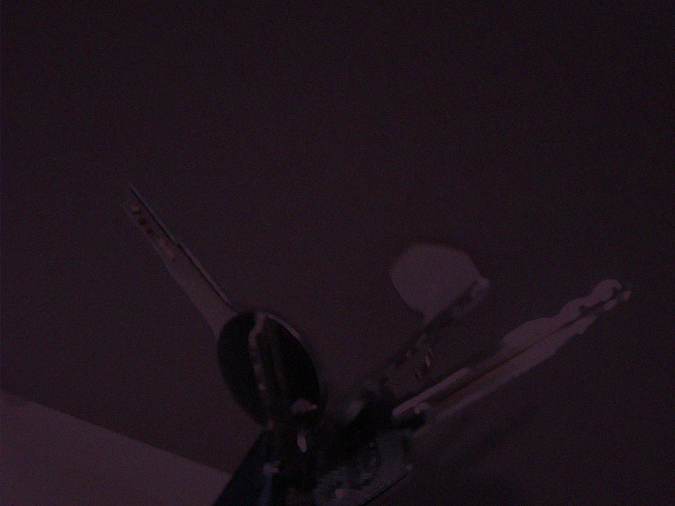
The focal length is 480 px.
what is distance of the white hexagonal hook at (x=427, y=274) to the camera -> 6.4 in
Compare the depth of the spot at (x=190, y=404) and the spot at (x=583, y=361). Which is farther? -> the spot at (x=190, y=404)
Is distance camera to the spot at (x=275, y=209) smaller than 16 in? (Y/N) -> Y
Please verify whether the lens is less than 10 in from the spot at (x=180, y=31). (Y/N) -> Y
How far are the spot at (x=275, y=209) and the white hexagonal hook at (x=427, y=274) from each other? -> 2.3 in
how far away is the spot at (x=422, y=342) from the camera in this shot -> 7.2 in
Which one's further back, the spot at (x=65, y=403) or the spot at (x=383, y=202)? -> the spot at (x=65, y=403)
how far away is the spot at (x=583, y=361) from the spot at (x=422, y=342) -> 2.2 in
